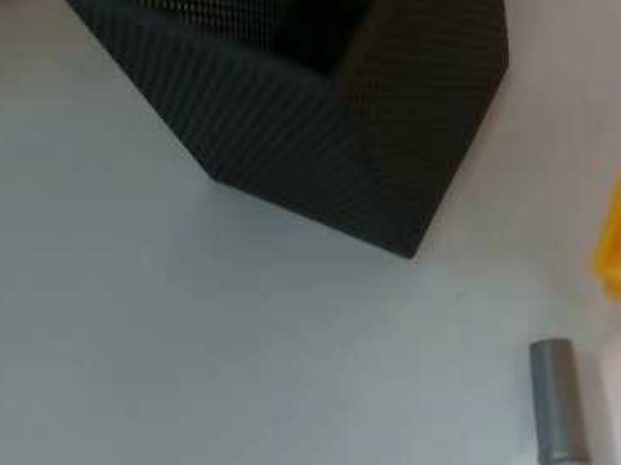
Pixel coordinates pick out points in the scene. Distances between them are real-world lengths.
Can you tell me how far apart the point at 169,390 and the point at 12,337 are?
54 millimetres

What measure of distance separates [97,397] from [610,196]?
160 millimetres

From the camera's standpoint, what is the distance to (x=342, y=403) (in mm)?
284

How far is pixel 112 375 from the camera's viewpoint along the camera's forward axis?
0.997 feet

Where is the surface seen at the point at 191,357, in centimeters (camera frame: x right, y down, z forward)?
(-3.5, 3.7, 30.0)

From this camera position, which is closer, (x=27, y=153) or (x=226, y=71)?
(x=226, y=71)

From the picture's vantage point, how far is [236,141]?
26.7 centimetres

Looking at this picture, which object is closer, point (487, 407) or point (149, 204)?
point (487, 407)

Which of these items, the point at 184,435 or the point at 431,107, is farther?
the point at 184,435

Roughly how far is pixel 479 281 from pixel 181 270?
0.297 ft

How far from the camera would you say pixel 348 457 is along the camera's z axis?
277mm

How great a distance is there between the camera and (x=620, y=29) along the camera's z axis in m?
0.30

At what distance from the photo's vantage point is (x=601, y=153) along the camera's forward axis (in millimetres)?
292

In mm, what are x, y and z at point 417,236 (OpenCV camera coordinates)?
(31, 1, 289)

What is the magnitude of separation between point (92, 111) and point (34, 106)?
2.1cm

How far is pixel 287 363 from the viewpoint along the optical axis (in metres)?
0.29

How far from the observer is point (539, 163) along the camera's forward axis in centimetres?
29.6

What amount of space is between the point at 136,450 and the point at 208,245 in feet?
0.21

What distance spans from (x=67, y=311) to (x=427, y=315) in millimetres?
110

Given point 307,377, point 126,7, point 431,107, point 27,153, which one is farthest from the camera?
point 27,153

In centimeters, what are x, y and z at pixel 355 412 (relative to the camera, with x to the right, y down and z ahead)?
(1.3, 5.1, 28.2)

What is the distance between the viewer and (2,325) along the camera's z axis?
12.55 inches

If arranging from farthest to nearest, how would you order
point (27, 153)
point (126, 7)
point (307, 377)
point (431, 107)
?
point (27, 153), point (307, 377), point (431, 107), point (126, 7)
